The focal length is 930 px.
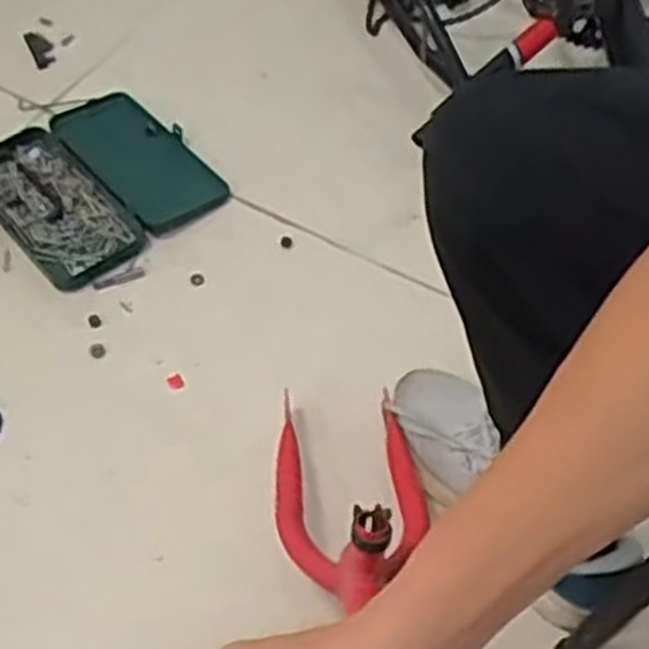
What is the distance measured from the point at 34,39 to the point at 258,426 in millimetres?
663

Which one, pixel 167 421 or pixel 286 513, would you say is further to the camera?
pixel 167 421

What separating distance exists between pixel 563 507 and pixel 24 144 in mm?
950

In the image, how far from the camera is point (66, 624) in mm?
817

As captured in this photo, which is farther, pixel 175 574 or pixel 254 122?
pixel 254 122

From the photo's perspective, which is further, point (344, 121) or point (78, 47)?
point (344, 121)

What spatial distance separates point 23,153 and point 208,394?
408mm

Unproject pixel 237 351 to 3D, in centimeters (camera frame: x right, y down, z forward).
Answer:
(-9.3, 2.9, 99.1)

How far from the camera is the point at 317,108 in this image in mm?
1515

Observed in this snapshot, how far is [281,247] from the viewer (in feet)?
3.516

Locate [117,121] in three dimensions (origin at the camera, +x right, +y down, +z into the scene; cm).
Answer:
(-26.3, -25.8, 118.2)

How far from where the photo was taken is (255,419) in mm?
945

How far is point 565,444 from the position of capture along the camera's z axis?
35.5 cm

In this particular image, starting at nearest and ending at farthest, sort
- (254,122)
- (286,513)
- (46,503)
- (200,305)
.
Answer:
(286,513) → (46,503) → (200,305) → (254,122)

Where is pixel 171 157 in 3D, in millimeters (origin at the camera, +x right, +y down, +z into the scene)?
(-189, -206, 1151)

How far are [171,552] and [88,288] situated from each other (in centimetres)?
32.7

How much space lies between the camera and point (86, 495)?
89.2cm

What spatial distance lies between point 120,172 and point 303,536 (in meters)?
0.550

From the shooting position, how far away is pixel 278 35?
1.461 meters

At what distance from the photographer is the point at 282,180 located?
1507 millimetres

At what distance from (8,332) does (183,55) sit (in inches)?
22.78

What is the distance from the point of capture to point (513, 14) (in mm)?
1246

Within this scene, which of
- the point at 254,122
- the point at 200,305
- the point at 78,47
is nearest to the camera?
the point at 200,305
